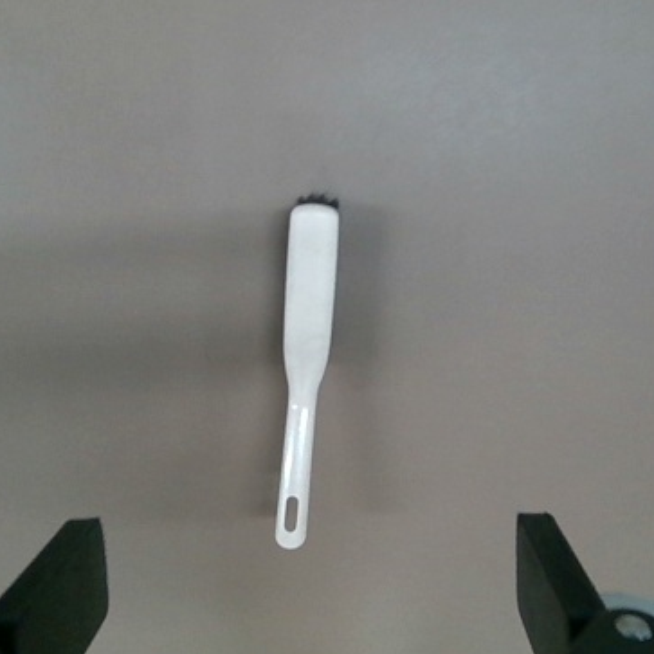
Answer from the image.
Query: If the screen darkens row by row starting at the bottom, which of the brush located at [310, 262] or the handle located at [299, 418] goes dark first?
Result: The handle.
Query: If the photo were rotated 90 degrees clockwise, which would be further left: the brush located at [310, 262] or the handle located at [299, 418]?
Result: The handle.
